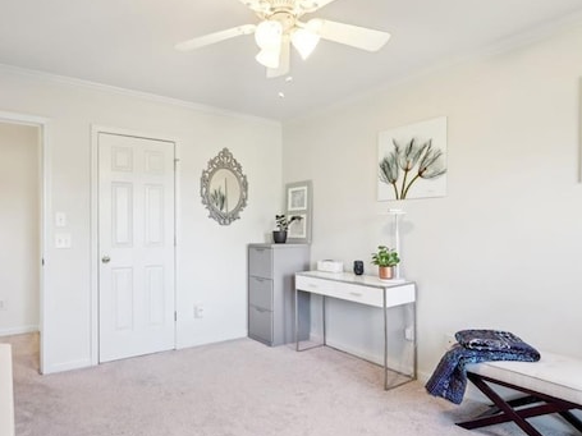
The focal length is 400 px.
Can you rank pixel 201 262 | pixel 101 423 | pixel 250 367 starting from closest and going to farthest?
pixel 101 423
pixel 250 367
pixel 201 262

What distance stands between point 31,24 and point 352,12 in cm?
182

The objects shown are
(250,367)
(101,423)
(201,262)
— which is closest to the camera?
(101,423)

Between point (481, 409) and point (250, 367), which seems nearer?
point (481, 409)

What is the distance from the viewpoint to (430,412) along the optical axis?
2.56m

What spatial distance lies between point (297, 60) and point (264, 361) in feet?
7.91

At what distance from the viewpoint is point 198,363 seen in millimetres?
3237

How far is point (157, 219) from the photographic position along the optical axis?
350 centimetres

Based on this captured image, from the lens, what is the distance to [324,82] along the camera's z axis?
3.27m

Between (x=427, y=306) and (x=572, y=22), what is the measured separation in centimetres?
194

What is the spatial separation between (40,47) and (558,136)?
3204 mm

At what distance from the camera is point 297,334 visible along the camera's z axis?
3615 mm

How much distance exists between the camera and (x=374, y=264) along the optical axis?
3.29 meters

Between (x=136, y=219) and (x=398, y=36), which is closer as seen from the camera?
(x=398, y=36)

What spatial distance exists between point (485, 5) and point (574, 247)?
4.60 feet

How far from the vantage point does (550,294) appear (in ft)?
8.15

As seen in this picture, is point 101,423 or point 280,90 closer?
point 101,423

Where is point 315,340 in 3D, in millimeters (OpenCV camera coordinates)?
(224, 1221, 3966)

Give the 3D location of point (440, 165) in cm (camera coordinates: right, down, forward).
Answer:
(106, -37, 301)

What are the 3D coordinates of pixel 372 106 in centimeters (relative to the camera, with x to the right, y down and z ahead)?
(67, -94, 349)

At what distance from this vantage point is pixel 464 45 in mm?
2708

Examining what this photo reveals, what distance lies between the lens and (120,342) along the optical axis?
3.26 metres

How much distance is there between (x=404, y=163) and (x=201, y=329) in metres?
2.37
